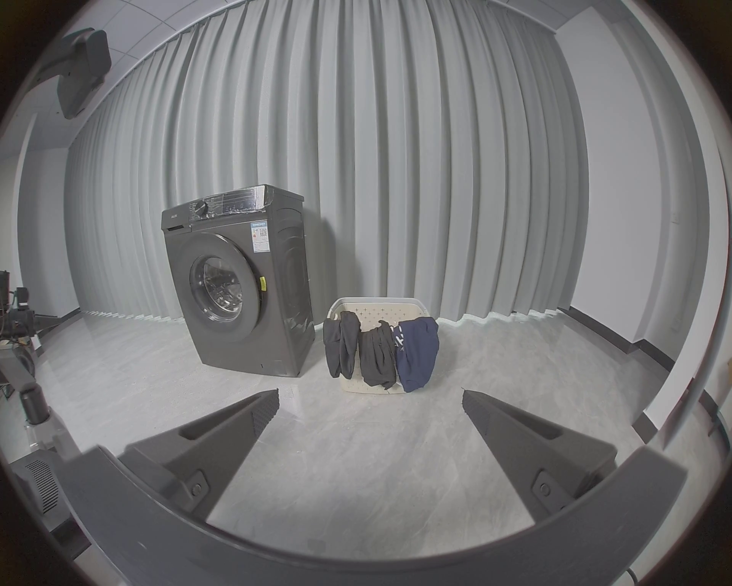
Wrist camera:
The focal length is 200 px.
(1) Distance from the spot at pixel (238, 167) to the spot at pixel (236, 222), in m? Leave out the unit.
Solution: 0.710
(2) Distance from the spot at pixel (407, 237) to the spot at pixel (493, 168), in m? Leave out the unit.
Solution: 0.753
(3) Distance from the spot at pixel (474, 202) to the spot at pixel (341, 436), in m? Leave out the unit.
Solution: 1.390
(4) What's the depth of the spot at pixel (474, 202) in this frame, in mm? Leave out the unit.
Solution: 1070
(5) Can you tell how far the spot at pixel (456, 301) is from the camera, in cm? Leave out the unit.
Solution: 127.9
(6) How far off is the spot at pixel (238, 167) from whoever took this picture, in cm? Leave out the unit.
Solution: 97.2
